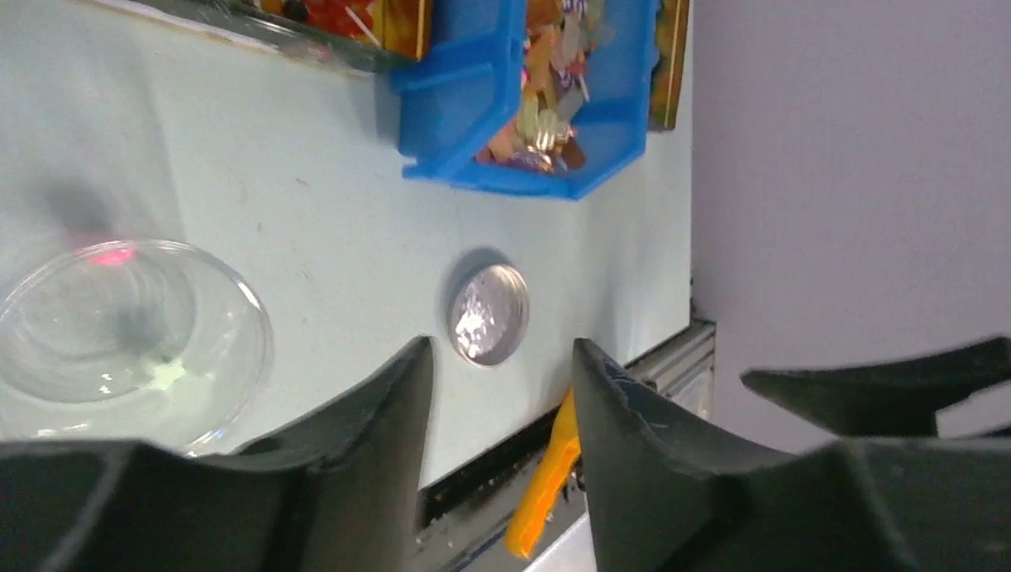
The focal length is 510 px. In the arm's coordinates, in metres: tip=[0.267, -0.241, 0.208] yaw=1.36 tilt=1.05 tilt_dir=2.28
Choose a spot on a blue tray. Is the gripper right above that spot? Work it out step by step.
Blue tray: pixel (458, 89)
Going straight down, the gripper lands at: (241, 288)
Gap right in the image ≈ 0.100 m
Gap up in the image ≈ 0.114 m
Image right, in the arm's axes = (cos(yaw), sin(yaw)) = (cos(1.36), sin(1.36)) = (0.209, 0.978)
Image up, in the arm's axes = (-sin(yaw), cos(yaw)) = (-0.978, 0.209)
Move = gap right × image right + gap up × image up = 0.100 × (0.209, 0.978) + 0.114 × (-0.978, 0.209) = (-0.091, 0.122) m
Goal = tip + move = (0.267, -0.241) + (-0.091, 0.122) = (0.176, -0.119) m
Length of the move = √((-0.091)² + 0.122²) = 0.152 m
Lined up (within 0.02 m)? 0.152 ≥ 0.02, so no
